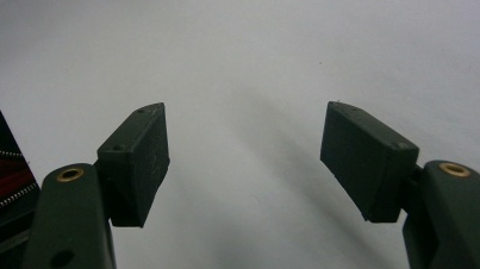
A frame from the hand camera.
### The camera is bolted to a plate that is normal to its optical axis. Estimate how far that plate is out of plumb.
66 degrees

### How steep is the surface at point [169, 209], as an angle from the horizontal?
0 degrees

